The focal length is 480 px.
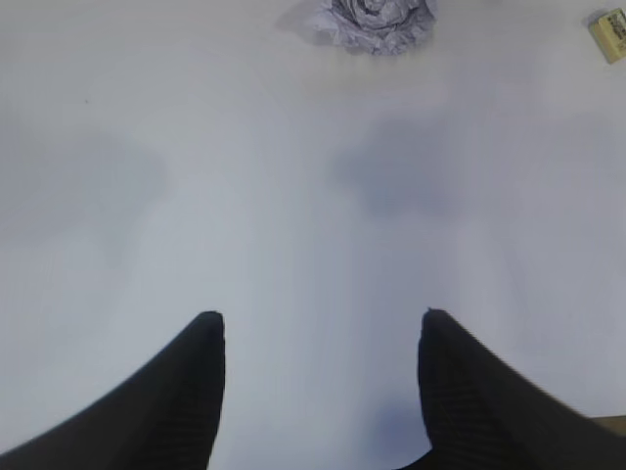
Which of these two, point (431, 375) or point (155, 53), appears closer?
point (431, 375)

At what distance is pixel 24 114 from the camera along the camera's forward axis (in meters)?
0.305

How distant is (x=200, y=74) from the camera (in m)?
0.317

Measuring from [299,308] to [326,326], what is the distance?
21 mm

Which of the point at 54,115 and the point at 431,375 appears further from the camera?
the point at 54,115

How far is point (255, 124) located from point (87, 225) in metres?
0.124

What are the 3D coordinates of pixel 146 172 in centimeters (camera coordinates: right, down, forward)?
(-10.7, -3.0, 31.0)

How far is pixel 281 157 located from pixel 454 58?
0.138 metres

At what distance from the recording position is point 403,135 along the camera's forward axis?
0.327 metres

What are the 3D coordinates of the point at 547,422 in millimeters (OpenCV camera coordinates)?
(35, 31, 73)

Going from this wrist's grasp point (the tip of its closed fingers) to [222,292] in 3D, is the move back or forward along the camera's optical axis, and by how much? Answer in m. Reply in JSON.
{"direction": "forward", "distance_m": 0.190}

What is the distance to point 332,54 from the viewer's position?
32.6cm

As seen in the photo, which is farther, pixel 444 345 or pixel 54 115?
pixel 54 115

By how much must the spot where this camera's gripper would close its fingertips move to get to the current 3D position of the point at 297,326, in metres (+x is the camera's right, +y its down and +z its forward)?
(-0.012, 0.038, 0.193)

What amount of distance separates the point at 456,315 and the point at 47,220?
270mm

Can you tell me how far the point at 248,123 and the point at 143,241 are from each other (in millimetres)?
102

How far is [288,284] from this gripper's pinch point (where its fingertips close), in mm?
195

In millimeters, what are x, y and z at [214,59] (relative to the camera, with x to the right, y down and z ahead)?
(-65, -105, 318)

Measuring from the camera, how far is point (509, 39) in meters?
0.338

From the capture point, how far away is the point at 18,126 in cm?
30.4

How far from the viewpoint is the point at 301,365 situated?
1.024 ft

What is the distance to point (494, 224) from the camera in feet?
1.080

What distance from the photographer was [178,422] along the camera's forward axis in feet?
0.275

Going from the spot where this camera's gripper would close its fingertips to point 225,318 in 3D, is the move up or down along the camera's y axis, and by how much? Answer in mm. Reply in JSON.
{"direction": "down", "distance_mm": 32}
